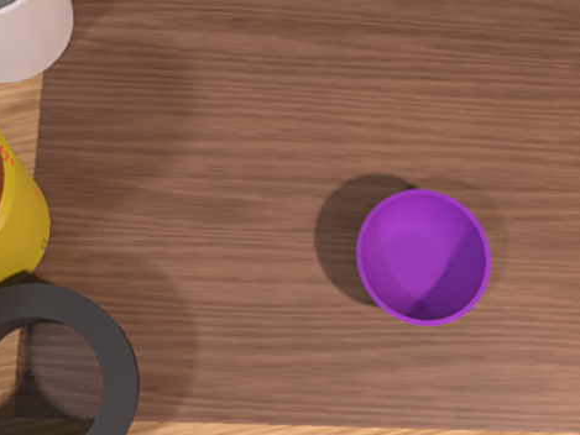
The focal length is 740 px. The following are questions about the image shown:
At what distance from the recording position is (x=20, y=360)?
425mm

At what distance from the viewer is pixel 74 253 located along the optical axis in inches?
17.44

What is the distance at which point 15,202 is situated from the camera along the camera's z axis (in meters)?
0.34

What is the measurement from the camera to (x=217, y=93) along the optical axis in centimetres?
47.9

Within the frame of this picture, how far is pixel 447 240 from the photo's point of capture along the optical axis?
1.567 feet

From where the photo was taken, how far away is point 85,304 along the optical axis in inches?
15.43

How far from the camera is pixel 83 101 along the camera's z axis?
0.46 m

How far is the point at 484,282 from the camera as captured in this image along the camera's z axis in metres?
0.46

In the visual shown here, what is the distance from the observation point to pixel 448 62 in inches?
20.13

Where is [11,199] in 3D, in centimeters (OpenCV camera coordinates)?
(-12.9, -0.8, 33.3)
